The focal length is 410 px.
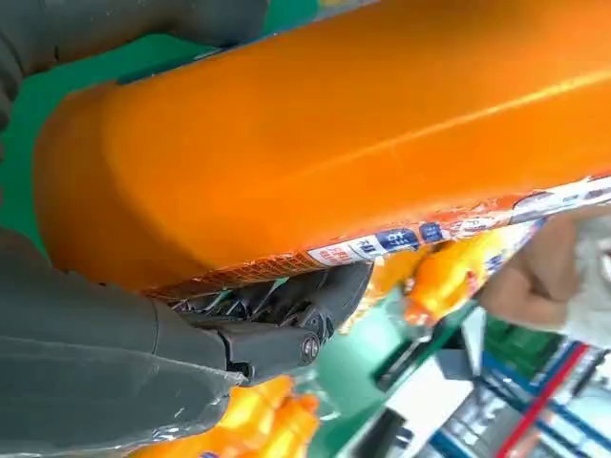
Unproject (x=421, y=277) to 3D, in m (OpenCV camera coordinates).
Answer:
(0.143, 0.060, 0.523)

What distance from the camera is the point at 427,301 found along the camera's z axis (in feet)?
1.680

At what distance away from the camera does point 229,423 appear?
34.3 centimetres

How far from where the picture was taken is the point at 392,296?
549 millimetres

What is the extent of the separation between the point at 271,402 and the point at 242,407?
1.12 inches

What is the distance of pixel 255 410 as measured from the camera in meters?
0.356

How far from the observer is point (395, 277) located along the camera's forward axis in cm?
52.0

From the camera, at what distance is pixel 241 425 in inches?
13.69

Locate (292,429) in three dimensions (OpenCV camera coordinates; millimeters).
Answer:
(-15, 218, 444)

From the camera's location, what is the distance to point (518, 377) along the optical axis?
2.303 meters

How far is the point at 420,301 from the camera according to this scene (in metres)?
0.517

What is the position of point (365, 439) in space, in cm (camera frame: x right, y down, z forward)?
(11.1, 39.7, 77.8)

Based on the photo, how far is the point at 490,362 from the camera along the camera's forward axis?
7.841 ft
